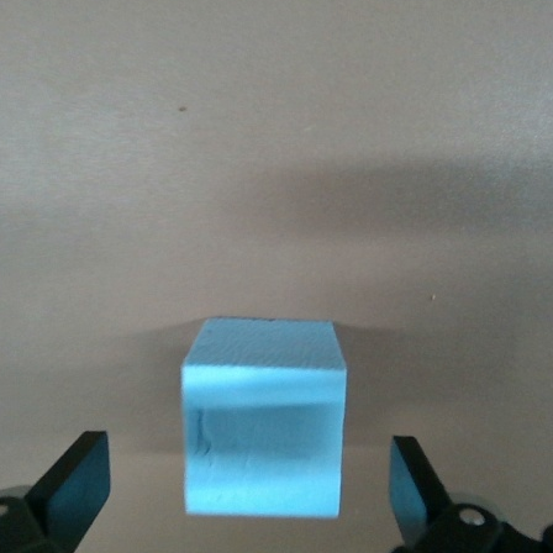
### How far from the tips of my gripper is the blue block?
~31 millimeters

